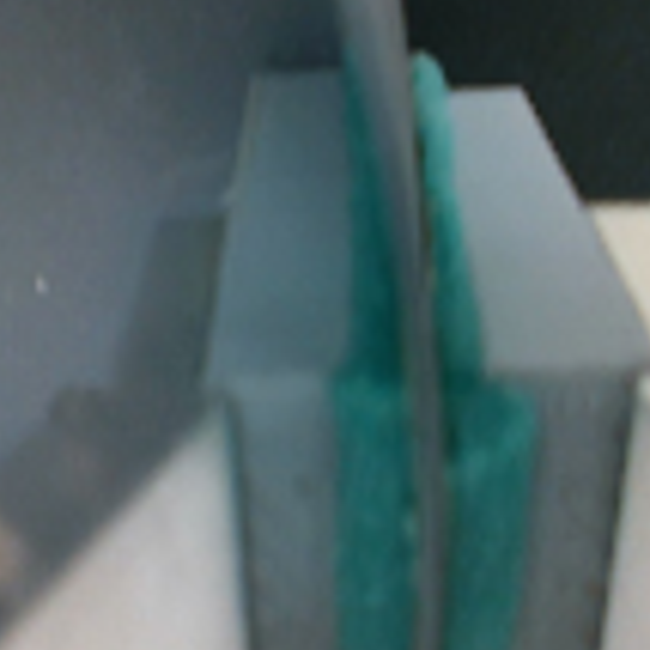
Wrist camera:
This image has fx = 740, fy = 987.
Input: What is the distance between the camera and the surface at [561, 124]?
Output: 180 millimetres.
Input: What's the z-distance of the surface at [586, 179] from the camera?
Output: 185 millimetres.
Input: Is the surface at [464, 33] in excess of 100 millimetres from the lens?
Output: Yes.
Input: i need the depth for the surface at [482, 82]
Output: 177 millimetres.
